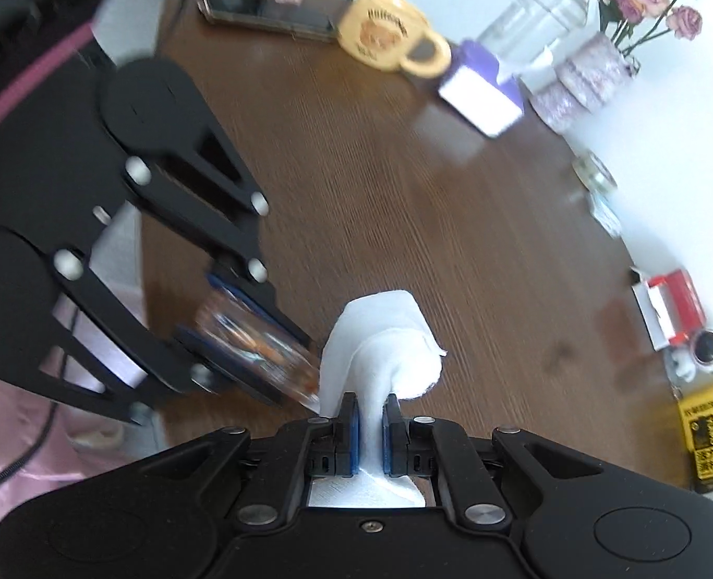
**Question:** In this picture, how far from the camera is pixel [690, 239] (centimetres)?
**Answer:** 51.7 centimetres

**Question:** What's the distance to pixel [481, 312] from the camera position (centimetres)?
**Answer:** 30.2 centimetres

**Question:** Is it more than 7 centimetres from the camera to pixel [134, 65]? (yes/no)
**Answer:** yes

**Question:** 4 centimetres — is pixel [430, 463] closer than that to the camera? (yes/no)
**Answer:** no

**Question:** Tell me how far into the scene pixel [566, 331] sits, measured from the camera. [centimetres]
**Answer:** 36.1 centimetres

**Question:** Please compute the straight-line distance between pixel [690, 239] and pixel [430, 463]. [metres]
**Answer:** 0.746 metres

